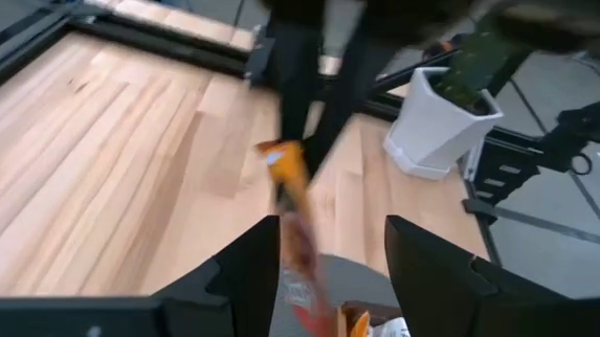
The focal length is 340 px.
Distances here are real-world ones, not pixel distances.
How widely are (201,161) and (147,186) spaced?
7.9 cm

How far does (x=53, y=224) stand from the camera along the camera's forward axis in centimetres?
35.4

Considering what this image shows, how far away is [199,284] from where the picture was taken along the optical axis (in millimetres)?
63

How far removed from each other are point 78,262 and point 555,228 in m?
2.375

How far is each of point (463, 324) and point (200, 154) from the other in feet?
1.470

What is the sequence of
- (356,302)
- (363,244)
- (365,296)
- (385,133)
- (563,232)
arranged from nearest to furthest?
(356,302)
(365,296)
(363,244)
(385,133)
(563,232)

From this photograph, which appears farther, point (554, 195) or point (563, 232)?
point (554, 195)

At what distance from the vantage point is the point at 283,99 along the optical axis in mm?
111

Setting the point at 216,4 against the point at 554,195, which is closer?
the point at 554,195

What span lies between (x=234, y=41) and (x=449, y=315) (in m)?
0.710

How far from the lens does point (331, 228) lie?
1.472 feet

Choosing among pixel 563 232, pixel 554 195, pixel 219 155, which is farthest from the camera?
pixel 554 195

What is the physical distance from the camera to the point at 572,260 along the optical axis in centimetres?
180.5

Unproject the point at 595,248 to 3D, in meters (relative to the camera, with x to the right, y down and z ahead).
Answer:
(1.712, 0.464, 1.921)

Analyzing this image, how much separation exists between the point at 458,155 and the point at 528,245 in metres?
1.639

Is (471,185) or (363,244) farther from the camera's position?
(471,185)

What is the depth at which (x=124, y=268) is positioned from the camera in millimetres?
344

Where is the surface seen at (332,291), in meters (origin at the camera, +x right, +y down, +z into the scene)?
(0.037, 0.141, 0.387)

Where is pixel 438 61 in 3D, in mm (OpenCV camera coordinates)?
(228, -177, 558)

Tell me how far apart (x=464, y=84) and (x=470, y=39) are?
61 millimetres

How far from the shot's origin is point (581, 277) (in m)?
1.732

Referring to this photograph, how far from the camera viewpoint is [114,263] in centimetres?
34.4

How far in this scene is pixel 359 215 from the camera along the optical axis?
18.88 inches
